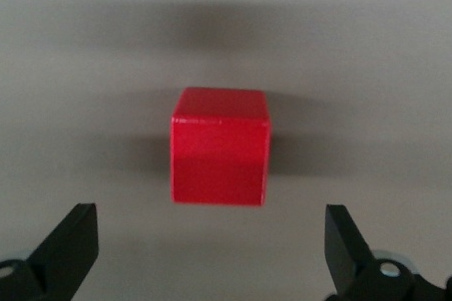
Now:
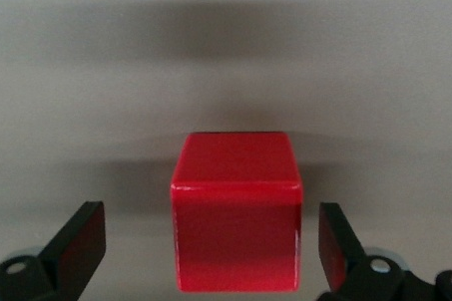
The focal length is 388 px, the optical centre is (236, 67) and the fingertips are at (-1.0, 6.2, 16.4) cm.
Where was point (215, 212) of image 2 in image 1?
[204, 140]
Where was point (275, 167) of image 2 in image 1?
[252, 111]
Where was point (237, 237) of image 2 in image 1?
[220, 160]
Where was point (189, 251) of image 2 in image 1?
[182, 169]
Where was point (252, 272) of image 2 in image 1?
[230, 189]
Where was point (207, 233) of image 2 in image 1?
[196, 156]
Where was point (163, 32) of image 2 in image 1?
[164, 20]
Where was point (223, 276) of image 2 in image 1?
[207, 191]
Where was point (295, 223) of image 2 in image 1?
[264, 151]
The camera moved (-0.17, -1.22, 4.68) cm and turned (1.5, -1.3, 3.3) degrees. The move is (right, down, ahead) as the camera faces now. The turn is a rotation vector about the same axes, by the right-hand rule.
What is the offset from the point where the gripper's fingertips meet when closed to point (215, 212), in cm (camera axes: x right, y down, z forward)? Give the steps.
In image 1: (204, 140)
Lens distortion: small
With the camera's turn undone = (204, 140) rotated by (-1.5, 1.3, -3.3) degrees = (217, 152)
Parallax in y = 152 - 212 = -60 px
Pixels from centre = 152 - 67 = 85 px
Depth = (focal length · move down - pixels from centre · move ahead) / parallax = (388 · (-1.22) - 85 · 4.68) / (-60) = (-473.36 - 397.8) / (-60) = -871.16 / (-60) = 14.5 cm
Right of the camera = (x - centre x) · depth / focal length = (215 - 236) · 14.5 / 388 = -0.8 cm
Down from the camera = (y - centre y) · depth / focal length = (212 - 67) · 14.5 / 388 = 5.4 cm
From the fingertips = (right, down, depth) - fingertips = (-0.8, 5.4, 14.5) - (-1.0, 6.2, 16.4) = (0.2, -0.8, -1.9) cm
Between the fingers? yes
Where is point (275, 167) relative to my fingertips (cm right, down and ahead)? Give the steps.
In image 1: (252, 111)
Lens distortion: small
With the camera's turn undone = (252, 111) rotated by (-1.5, 1.3, -3.3) degrees = (264, 120)
Parallax in y = 120 - 167 = -47 px
Pixels from centre = 120 - 67 = 53 px
Depth = (focal length · move down - pixels from centre · move ahead) / parallax = (388 · (-1.22) - 53 · 4.68) / (-47) = (-473.36 - 248.04) / (-47) = -721.4 / (-47) = 15.3 cm
Right of the camera = (x - centre x) · depth / focal length = (275 - 236) · 15.3 / 388 = 1.5 cm
Down from the camera = (y - centre y) · depth / focal length = (167 - 67) · 15.3 / 388 = 3.9 cm
From the fingertips = (right, down, depth) - fingertips = (1.5, 3.9, 15.3) - (-1.0, 6.2, 16.4) = (2.5, -2.3, -1.1) cm
Between the fingers? no
